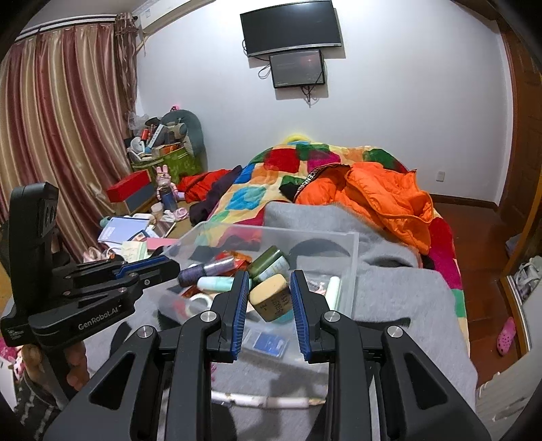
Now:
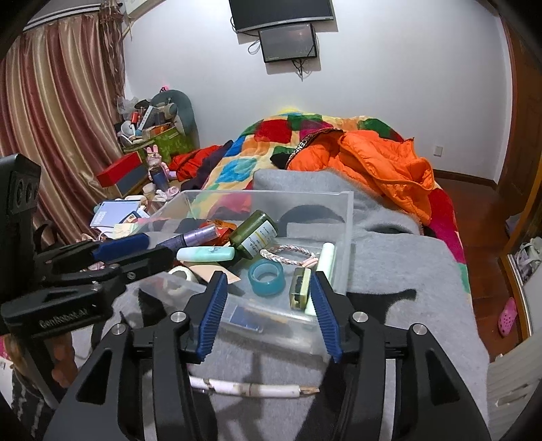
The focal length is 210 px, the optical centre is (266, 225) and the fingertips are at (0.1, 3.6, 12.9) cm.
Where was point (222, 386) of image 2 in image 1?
[241, 399]
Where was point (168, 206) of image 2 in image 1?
[185, 236]
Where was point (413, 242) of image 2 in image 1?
[409, 274]
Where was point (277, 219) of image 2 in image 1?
[288, 251]
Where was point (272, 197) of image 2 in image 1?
[283, 233]
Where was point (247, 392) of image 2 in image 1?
[264, 404]
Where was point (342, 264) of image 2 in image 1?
[347, 295]
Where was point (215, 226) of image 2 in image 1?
[233, 258]
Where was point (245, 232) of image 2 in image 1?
[261, 266]
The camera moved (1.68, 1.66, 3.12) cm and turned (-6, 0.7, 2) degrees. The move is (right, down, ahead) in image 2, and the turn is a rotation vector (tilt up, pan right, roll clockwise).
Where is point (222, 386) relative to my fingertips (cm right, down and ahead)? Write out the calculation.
Match in image 1: (241, 399)
Lens distortion: too large to triangulate
Depth by eye ≈ 13.0 cm
Right of the camera ≈ -3.6 cm
Down from the camera ≈ 13.1 cm
From the fingertips = (right, down, depth) - fingertips = (-3.6, 13.1, 13.0) - (0.1, 3.6, 12.9) = (-3.7, 9.5, 0.1) cm
Between the fingers? no
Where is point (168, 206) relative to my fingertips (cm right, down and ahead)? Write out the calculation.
Match in image 1: (185, 236)
Lens distortion: too large to triangulate
Depth by eye ≈ 29.2 cm
Right of the camera ≈ -14.9 cm
Down from the camera ≈ -2.8 cm
From the fingertips = (right, down, depth) - fingertips = (-14.9, -2.8, 29.2) - (0.1, 3.6, 12.9) = (-15.0, -6.4, 16.3) cm
Between the fingers? no
